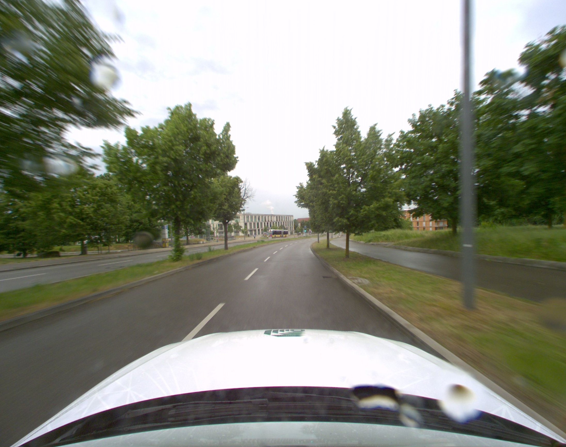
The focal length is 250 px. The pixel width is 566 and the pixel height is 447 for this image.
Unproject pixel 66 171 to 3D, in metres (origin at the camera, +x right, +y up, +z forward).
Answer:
(-4.61, 1.08, 5.33)

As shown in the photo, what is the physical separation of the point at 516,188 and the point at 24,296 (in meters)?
21.9

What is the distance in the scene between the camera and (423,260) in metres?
11.2

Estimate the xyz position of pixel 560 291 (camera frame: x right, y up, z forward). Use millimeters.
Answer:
(5732, -1382, 5143)

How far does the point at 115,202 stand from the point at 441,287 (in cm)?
2812

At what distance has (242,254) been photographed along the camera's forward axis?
64.7 feet

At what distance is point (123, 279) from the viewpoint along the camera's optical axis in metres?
7.87

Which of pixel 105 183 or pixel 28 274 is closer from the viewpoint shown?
pixel 28 274

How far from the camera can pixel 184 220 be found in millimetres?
13395

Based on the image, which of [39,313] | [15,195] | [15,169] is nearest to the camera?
[15,169]

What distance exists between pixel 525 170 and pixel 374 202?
17.5 ft

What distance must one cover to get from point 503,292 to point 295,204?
1909 cm

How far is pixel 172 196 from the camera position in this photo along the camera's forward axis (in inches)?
511

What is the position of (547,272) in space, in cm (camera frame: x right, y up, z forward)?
(735, -136, 695)

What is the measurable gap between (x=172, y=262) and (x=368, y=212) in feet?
34.0

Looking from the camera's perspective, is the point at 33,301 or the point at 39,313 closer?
the point at 39,313

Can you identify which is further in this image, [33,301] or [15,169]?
[33,301]

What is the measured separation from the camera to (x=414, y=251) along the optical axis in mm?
15789

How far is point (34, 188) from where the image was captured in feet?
19.0

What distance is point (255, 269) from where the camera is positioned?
10946 mm

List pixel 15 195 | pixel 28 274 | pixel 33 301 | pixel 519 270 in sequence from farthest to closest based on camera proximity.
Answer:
pixel 28 274 → pixel 519 270 → pixel 15 195 → pixel 33 301

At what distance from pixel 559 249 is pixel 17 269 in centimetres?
2316

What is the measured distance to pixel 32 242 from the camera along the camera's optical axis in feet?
82.7
